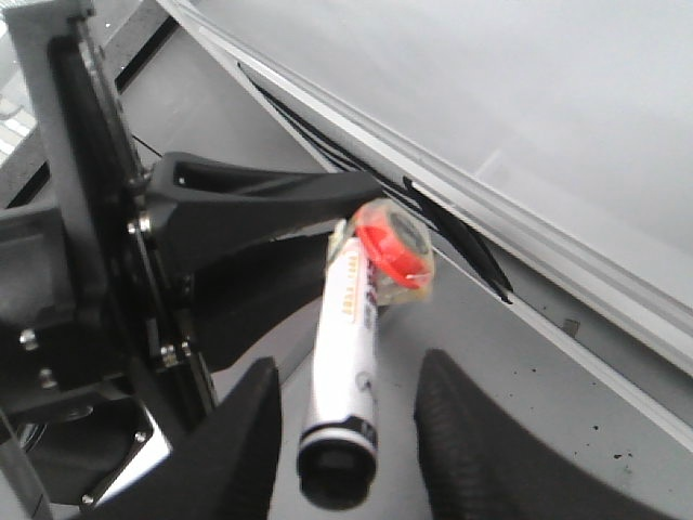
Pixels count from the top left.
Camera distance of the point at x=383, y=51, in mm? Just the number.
231
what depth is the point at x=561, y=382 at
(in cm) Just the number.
100.3
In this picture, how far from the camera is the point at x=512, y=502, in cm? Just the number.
6.2
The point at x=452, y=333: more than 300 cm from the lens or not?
no
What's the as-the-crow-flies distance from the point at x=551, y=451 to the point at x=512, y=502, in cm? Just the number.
1.6
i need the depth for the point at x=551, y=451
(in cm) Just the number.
7.6
